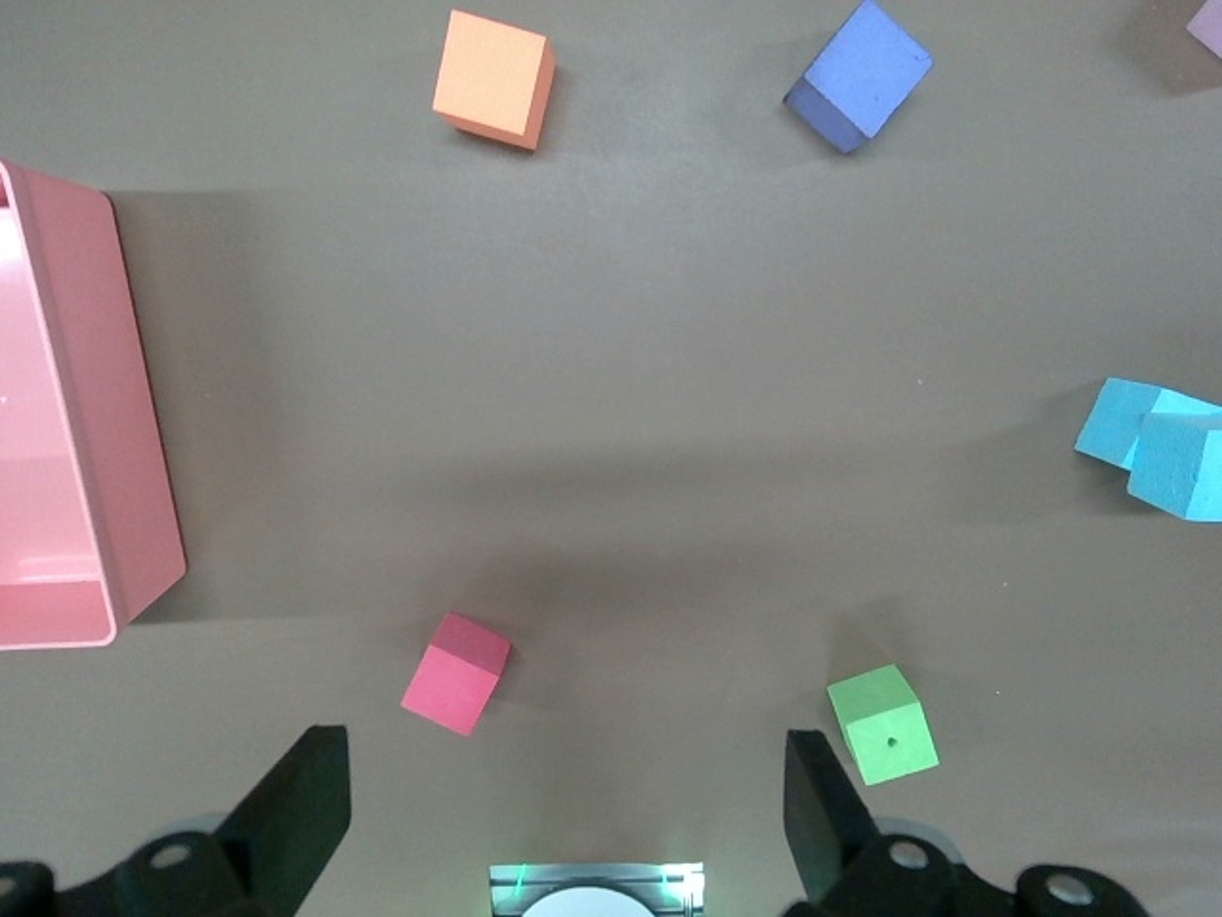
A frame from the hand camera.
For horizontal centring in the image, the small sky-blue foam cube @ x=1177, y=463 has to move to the left.
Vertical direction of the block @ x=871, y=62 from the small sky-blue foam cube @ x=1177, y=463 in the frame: up
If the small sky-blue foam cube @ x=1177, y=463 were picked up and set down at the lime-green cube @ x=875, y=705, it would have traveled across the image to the left.
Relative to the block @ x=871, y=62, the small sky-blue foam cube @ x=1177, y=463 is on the right in the image.
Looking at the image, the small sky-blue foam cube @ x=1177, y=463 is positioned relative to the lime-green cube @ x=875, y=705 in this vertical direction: up.
